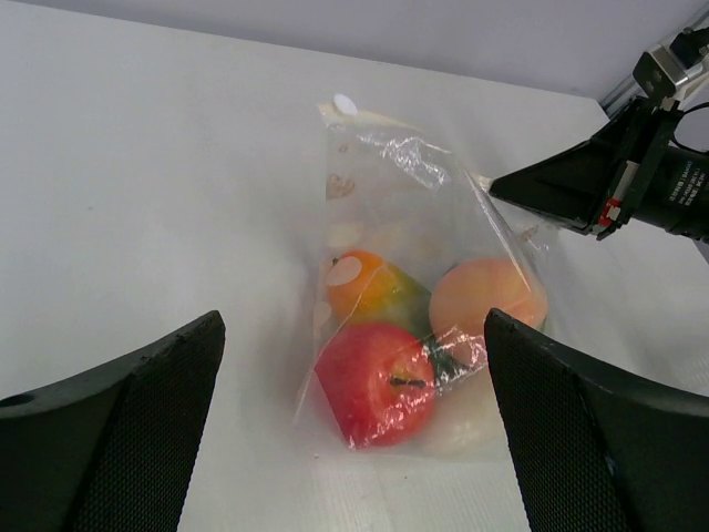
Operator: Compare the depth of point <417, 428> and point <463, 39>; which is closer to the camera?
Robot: point <417, 428>
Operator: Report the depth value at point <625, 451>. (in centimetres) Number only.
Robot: 7.3
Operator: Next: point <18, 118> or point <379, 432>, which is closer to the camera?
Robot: point <379, 432>
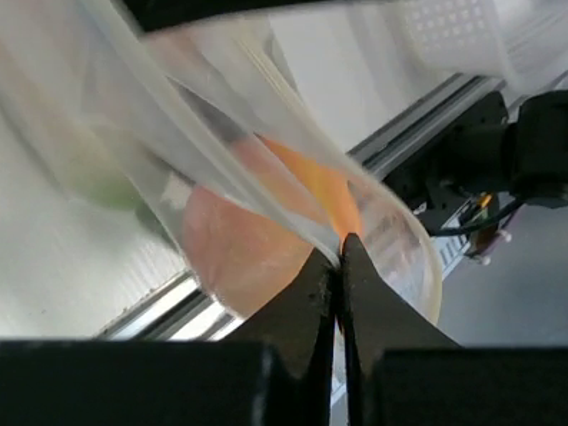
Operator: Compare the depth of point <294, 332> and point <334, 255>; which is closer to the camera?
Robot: point <294, 332>
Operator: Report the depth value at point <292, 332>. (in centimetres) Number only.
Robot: 8.5
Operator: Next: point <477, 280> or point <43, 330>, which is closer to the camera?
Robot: point <43, 330>
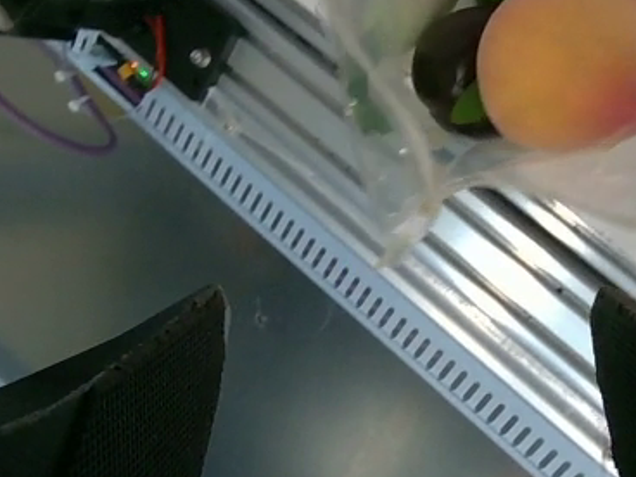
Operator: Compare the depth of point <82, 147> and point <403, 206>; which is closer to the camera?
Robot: point <403, 206>
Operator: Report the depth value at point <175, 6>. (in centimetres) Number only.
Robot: 52.2
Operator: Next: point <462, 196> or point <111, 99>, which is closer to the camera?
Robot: point <462, 196>
